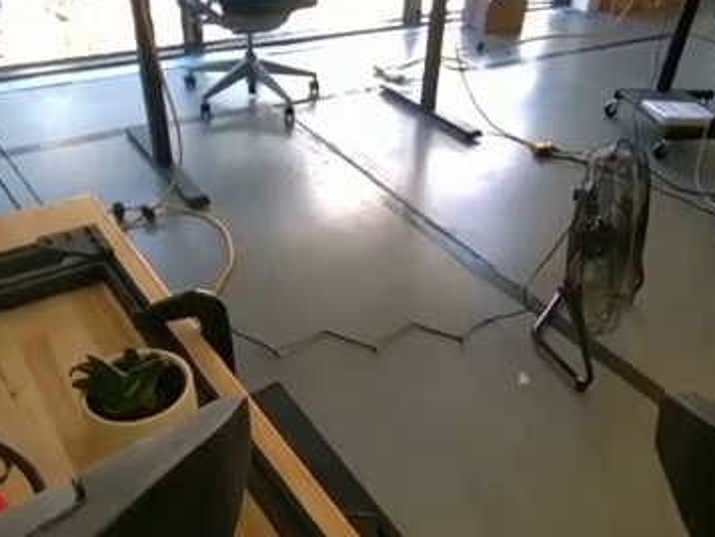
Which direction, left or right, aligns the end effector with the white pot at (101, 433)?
left

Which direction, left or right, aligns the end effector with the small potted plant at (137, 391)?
left

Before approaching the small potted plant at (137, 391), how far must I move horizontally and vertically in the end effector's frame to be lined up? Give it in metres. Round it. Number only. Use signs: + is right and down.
(-0.19, 0.16)

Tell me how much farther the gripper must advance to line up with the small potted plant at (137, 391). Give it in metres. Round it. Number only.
0.30

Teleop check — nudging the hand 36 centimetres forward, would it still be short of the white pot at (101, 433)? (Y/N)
N

